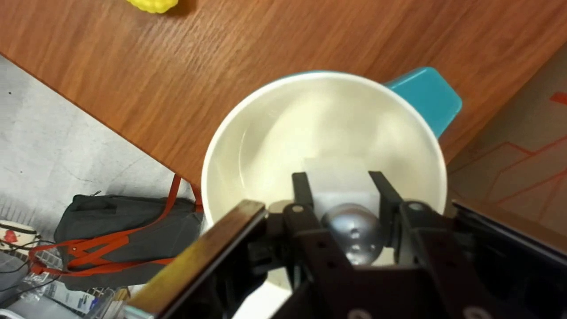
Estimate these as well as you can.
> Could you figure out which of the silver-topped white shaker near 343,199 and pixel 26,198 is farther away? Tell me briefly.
Pixel 26,198, I'd say.
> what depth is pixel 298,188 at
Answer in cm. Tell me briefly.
About 15.0 cm.
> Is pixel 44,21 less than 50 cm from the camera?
yes
